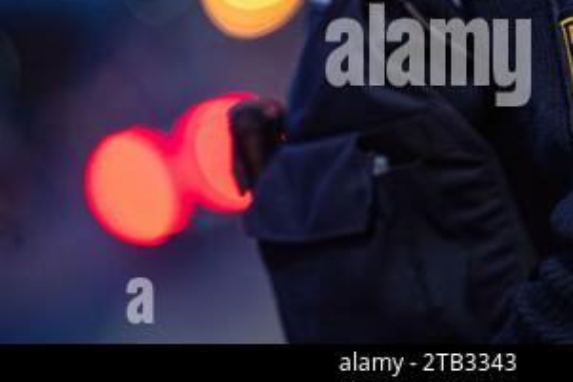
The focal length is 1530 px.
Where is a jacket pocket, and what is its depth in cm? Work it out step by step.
Pixel: (391, 234)
Edge pixels: (250, 230), (524, 242)
Size in pixels = √((524 - 250)² + (242 - 230)²) = 274 px
True size ≈ 17.4 cm
Depth = focal length × true size / size in pixels = 1530 × 17.4 / 274 = 97.2 cm
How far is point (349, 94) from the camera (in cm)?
98.5
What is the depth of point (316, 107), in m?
1.011
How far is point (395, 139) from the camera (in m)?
0.965
